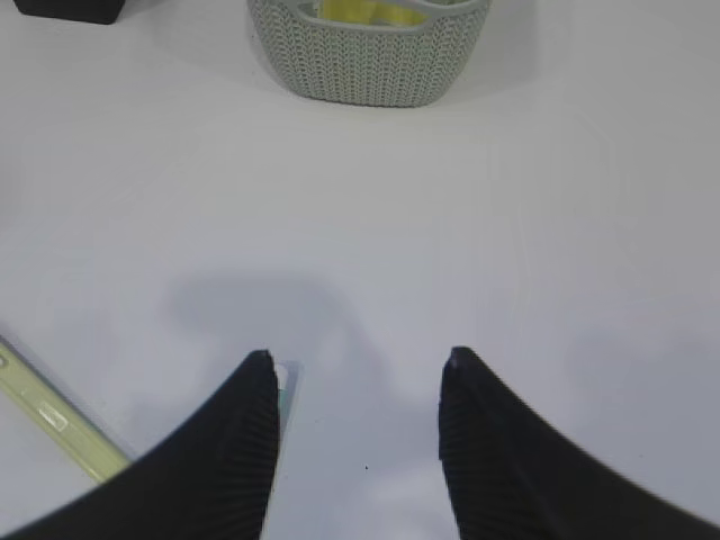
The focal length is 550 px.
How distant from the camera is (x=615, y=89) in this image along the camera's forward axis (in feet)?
1.297

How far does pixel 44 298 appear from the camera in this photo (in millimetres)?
309

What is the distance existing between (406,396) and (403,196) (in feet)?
0.411

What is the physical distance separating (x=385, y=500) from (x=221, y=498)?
0.694 feet

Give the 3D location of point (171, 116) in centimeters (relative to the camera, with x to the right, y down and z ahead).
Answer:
(-12.9, -8.9, 37.5)

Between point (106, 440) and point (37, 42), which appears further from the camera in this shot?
point (37, 42)

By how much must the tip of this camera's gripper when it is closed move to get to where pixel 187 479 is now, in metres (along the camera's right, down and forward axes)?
(-0.021, 0.004, -0.050)

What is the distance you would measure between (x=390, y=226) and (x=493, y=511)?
26.0 centimetres

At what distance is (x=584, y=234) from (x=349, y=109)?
17.4cm

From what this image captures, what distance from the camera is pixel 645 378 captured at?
29.6cm

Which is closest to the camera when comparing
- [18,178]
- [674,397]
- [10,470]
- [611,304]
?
[10,470]

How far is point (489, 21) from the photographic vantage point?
0.424 m

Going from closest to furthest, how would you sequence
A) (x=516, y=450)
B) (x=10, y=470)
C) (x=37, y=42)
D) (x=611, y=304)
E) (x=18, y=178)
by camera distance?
(x=516, y=450), (x=10, y=470), (x=611, y=304), (x=18, y=178), (x=37, y=42)

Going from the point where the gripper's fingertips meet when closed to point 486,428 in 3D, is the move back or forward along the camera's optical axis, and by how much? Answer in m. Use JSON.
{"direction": "back", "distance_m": 0.035}

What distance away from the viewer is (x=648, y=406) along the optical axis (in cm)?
28.9

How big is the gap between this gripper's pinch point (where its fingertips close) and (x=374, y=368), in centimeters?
17.8

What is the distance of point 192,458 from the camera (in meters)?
0.077

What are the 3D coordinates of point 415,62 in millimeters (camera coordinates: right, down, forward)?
(32, -112, 333)

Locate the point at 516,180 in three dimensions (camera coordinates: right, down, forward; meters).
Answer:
(0.099, -0.044, 0.355)

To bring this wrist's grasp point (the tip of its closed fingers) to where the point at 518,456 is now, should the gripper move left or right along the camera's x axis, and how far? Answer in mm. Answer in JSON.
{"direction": "right", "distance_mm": 23}

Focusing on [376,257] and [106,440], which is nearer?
[106,440]

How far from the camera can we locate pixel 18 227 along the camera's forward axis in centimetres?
33.1

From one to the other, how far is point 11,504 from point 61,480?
0.023 m

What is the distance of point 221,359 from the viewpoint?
29.5 centimetres

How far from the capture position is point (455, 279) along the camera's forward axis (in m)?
0.321

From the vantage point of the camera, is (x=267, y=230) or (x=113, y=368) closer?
(x=113, y=368)

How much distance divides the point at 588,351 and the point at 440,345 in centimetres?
8.1
